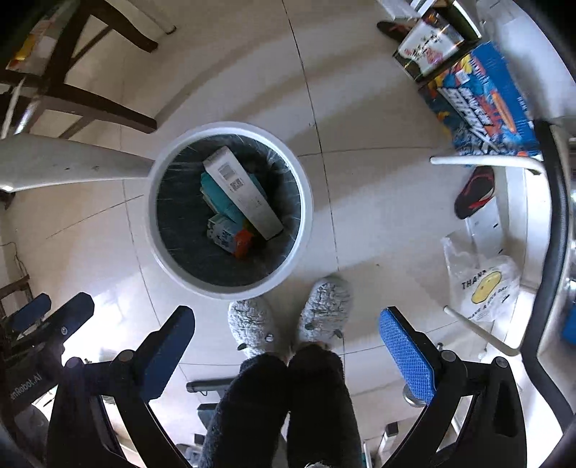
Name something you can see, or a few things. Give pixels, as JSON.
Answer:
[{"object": "long white box", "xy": [245, 196]}, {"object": "blue printed box", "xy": [486, 104]}, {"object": "teal box", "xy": [220, 200]}, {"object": "black shoe", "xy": [473, 193]}, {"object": "white plastic bag", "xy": [482, 284]}]

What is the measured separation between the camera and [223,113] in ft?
1.224
